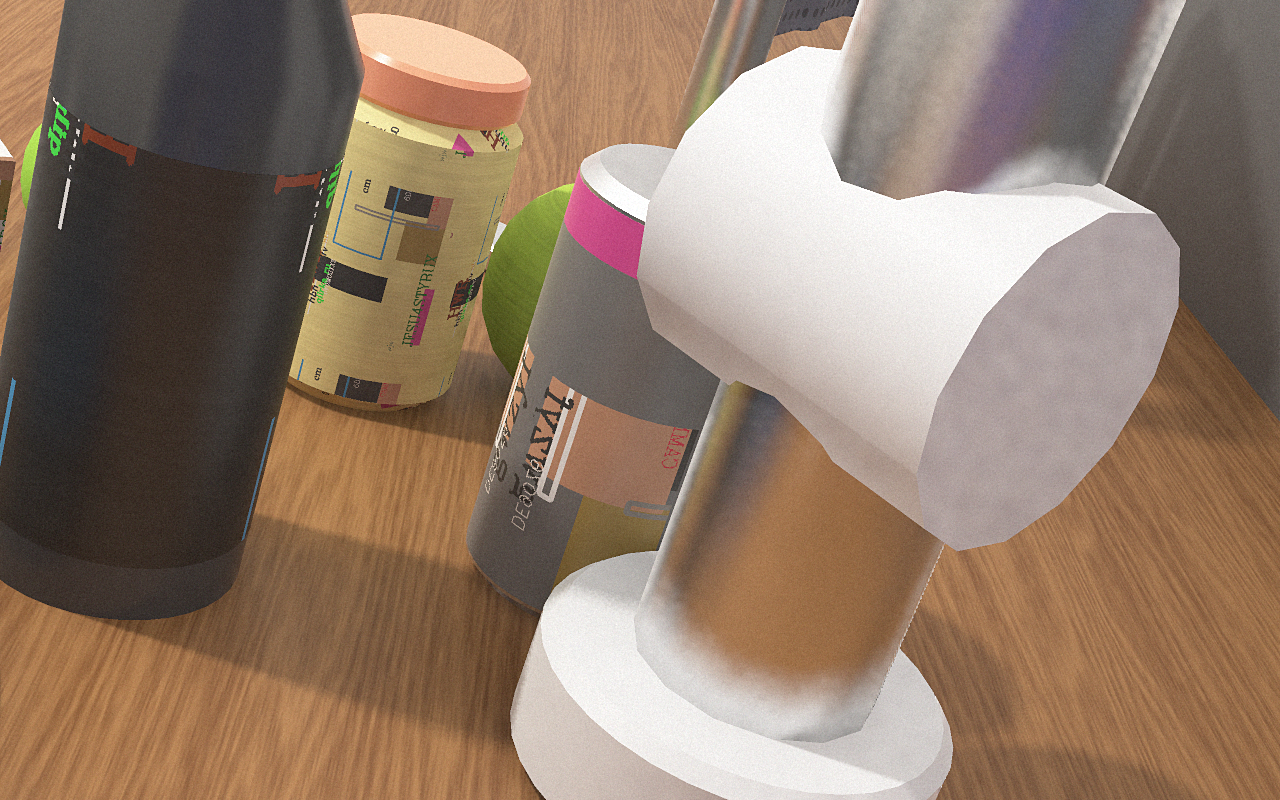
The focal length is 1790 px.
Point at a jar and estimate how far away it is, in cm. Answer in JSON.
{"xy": [410, 215], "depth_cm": 53.5}
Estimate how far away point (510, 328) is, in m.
0.584
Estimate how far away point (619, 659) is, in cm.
41.7
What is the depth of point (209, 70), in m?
0.374
